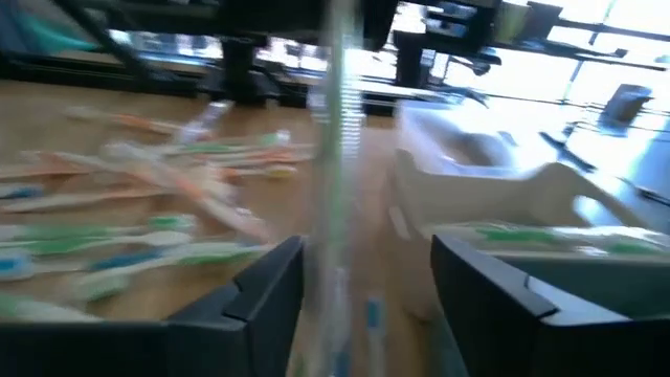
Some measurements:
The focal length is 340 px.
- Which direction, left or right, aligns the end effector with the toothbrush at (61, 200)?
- Left.
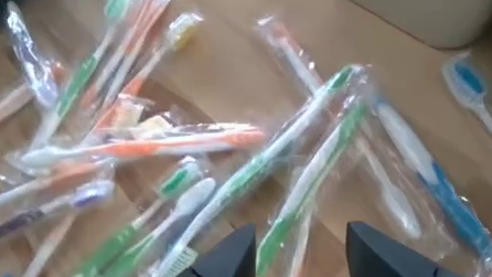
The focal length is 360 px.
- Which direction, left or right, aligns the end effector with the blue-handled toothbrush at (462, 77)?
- Right.
